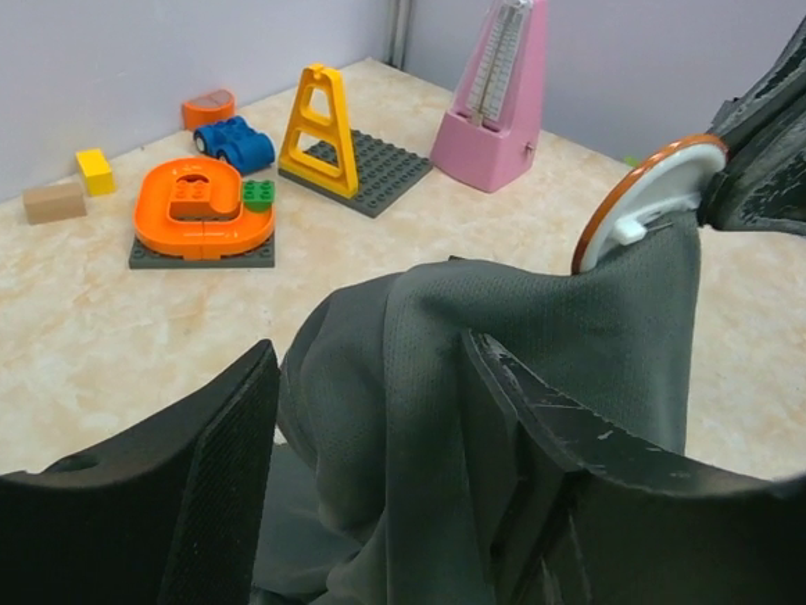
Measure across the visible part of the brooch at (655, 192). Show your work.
Actual span ≈ 3.7 cm
Edges: (583, 233), (728, 151)
Span in pixels = √((728 - 583)² + (233 - 151)²) = 167 px
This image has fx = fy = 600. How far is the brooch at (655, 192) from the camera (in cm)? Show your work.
Depth = focal length × actual span / span in pixels = 600 × 3.7 / 167 = 13.3 cm
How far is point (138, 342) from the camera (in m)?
0.472
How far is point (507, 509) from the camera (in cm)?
9.9
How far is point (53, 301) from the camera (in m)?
0.497
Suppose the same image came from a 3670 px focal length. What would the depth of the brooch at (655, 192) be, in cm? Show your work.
Depth = focal length × actual span / span in pixels = 3670 × 3.7 / 167 = 81.3 cm
